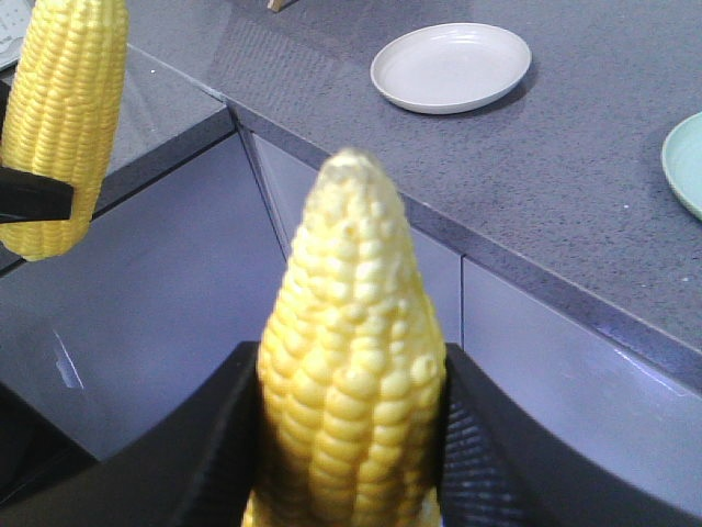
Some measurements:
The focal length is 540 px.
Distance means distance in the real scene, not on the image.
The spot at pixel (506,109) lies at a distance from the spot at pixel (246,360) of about 623 millimetres.
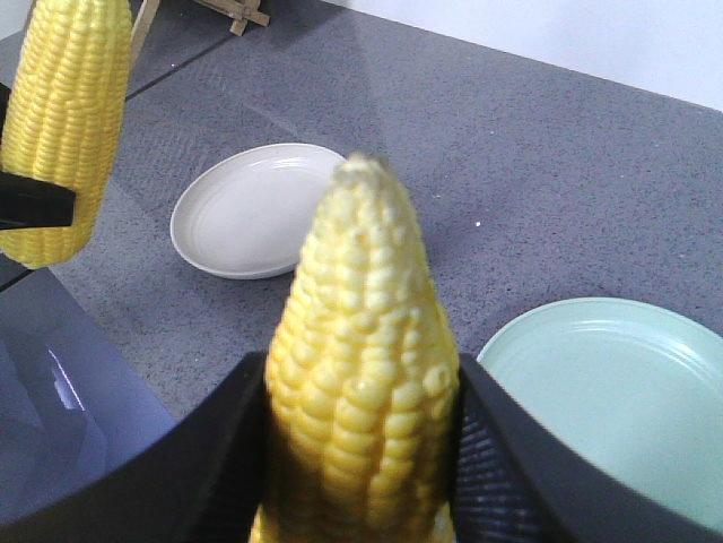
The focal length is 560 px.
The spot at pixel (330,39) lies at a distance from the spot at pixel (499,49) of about 258 millimetres.
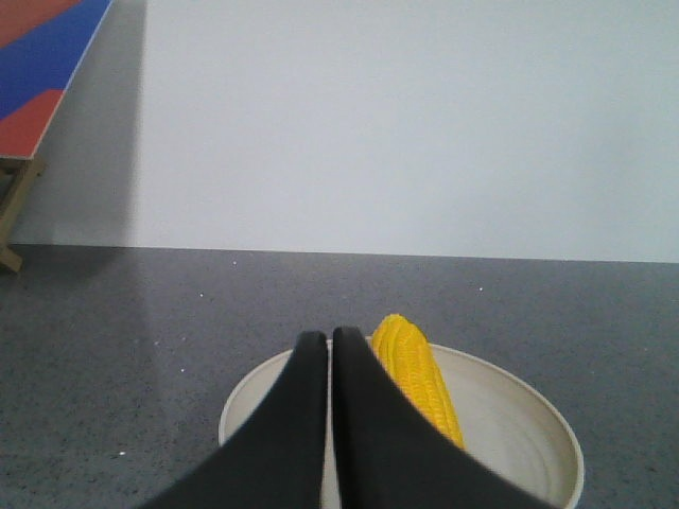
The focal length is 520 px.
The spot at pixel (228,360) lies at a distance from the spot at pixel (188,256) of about 259 millimetres.
